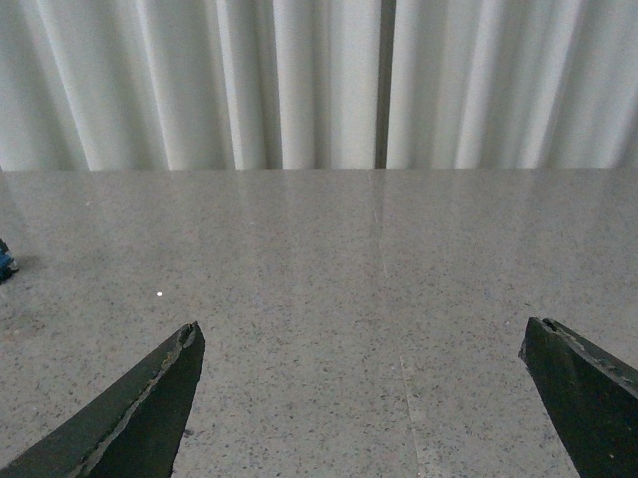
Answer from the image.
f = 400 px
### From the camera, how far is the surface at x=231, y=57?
Approx. 60 cm

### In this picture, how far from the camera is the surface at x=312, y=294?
Approx. 38 cm

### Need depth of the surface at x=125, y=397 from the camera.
Approx. 7 cm

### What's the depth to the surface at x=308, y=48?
Approx. 61 cm

